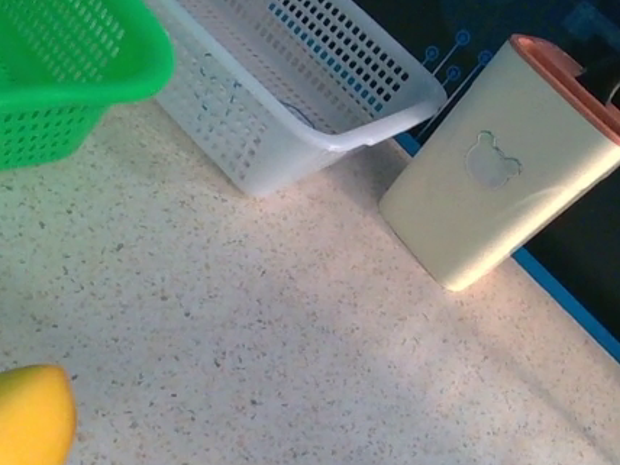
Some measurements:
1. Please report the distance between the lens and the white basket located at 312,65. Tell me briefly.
Maybe 609 mm.
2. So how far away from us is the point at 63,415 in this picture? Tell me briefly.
The point at 63,415 sits about 97 mm away.
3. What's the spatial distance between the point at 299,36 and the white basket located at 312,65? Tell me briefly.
It's about 36 mm.
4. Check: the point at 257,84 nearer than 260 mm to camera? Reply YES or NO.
NO.
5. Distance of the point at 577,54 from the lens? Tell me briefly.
Close to 584 mm.
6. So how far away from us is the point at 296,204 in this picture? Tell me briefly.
The depth is 489 mm.
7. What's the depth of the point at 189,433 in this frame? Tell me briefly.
Around 313 mm.
